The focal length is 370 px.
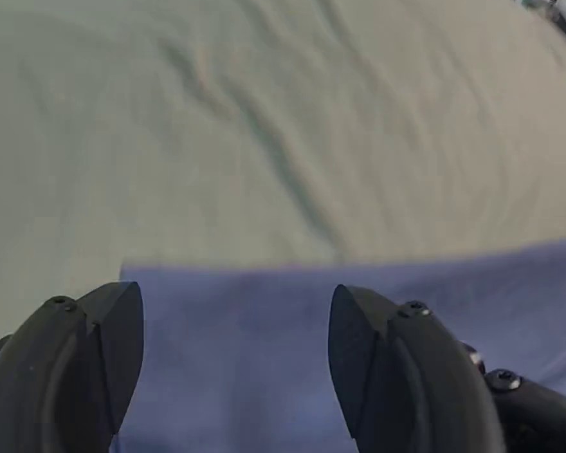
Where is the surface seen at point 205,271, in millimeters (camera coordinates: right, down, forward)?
(-45, 28, 215)

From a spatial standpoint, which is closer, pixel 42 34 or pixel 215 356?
pixel 215 356

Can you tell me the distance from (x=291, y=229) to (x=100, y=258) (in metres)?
0.122

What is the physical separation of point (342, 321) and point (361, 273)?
14.7cm

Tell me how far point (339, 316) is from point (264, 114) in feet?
0.724

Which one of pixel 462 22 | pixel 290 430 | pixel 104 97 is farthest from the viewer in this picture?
pixel 462 22

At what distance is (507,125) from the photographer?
37.2cm

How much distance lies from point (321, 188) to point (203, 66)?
0.504 ft

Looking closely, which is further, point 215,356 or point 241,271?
point 241,271

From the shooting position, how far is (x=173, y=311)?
0.171 meters

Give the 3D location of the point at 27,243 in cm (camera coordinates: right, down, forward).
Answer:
(-15.5, 1.9, 19.0)

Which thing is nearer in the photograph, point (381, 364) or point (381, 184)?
point (381, 364)

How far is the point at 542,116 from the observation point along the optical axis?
1.344ft

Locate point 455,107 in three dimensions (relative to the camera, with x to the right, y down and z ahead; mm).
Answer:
(192, -119, 358)

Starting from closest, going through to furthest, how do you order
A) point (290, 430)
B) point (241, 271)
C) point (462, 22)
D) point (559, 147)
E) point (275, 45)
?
point (290, 430), point (241, 271), point (275, 45), point (559, 147), point (462, 22)

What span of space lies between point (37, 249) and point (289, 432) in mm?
173

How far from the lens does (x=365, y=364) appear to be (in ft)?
0.258

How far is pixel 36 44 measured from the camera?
0.260 metres

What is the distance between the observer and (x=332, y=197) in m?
0.263

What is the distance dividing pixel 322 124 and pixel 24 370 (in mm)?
280

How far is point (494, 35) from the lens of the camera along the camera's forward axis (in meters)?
0.510

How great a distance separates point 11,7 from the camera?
0.276 meters

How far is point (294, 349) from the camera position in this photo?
0.172 meters
